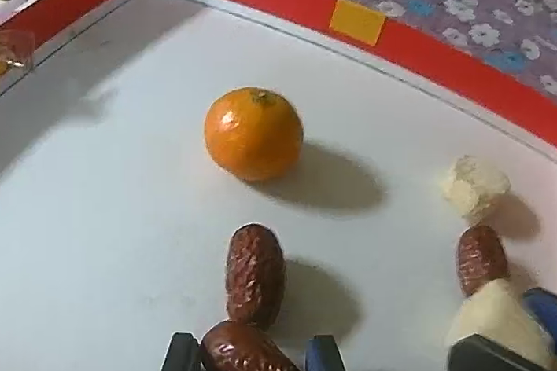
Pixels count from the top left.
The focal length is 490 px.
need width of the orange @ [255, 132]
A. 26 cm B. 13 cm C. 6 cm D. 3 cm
D.
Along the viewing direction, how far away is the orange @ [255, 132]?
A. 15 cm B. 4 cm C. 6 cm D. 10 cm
A.
